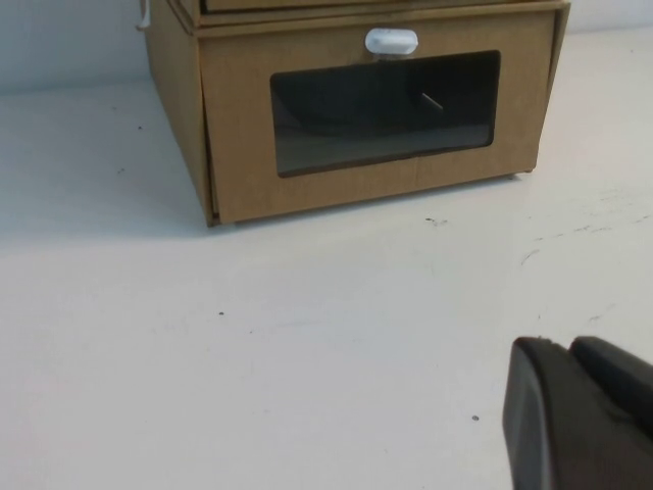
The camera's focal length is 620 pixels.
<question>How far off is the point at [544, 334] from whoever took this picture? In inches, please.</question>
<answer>14.7 inches</answer>
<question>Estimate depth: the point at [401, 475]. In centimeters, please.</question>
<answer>29.1 centimeters</answer>
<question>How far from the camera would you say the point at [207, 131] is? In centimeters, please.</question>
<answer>41.7 centimeters</answer>
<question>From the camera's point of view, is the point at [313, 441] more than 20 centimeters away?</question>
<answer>yes</answer>
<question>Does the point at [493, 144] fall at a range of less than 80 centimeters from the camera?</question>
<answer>yes</answer>
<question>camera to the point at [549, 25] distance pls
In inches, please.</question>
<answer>18.3 inches</answer>
